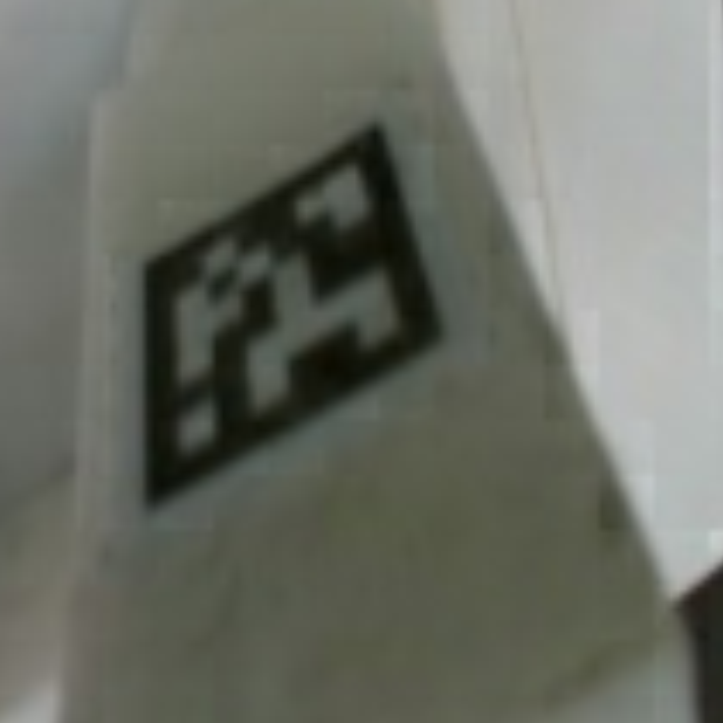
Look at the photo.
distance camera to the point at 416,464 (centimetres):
6.5
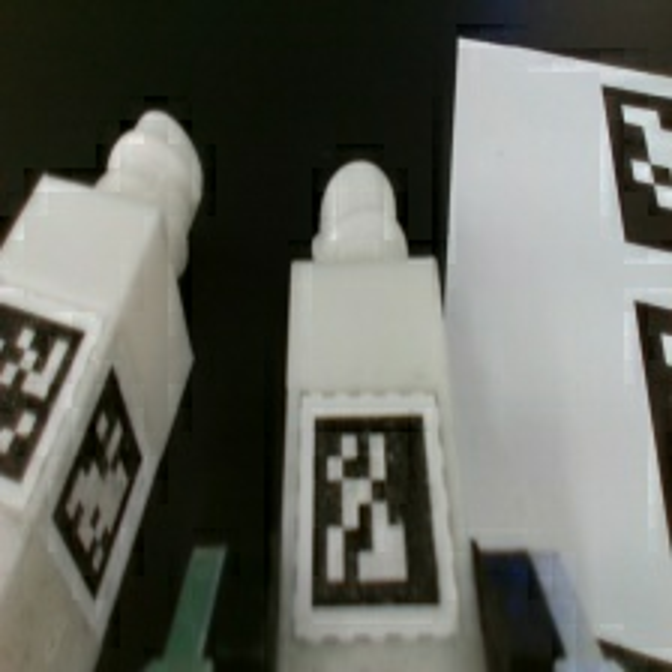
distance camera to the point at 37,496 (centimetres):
7.9
